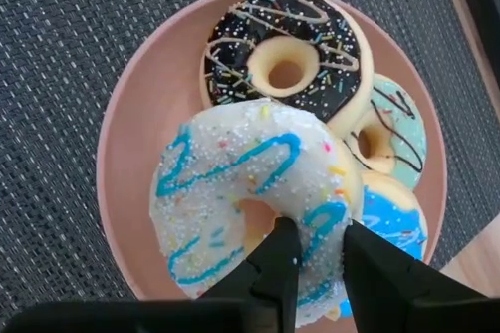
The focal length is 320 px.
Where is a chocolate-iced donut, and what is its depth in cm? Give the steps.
Pixel: (286, 54)
Endpoints: (209, 39), (372, 75)
Span in pixels = √((372 - 209)² + (75 - 39)²) = 167 px
Real span ≈ 7.4 cm
Depth = focal length × real span / span in pixels = 320 × 7.4 / 167 = 14.2 cm
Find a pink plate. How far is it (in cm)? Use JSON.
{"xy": [131, 124], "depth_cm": 14.2}
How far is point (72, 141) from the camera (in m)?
0.149
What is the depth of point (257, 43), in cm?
14.5
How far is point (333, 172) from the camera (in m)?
0.094
